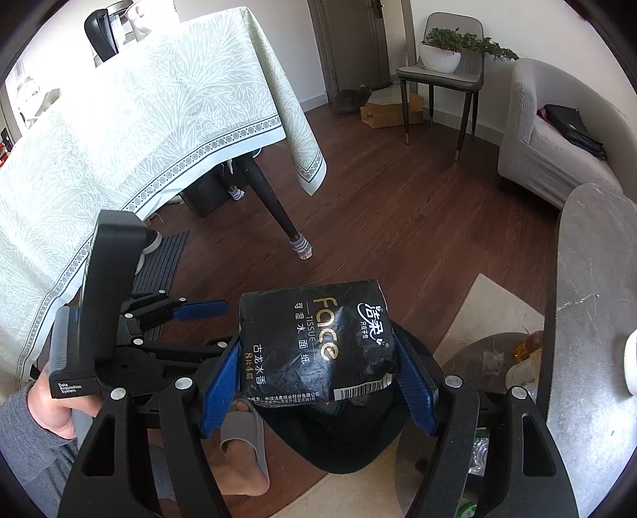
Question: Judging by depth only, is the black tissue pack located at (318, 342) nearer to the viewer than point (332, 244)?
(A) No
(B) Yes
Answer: (B)

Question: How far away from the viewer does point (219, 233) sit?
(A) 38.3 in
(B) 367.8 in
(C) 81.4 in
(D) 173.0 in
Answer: (A)

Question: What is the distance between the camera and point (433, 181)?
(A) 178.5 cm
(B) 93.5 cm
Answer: (B)

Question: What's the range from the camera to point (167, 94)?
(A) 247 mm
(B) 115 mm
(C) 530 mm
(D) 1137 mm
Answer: (A)

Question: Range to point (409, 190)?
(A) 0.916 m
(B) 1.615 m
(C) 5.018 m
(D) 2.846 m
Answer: (A)

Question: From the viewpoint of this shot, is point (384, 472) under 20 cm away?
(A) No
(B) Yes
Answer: (A)

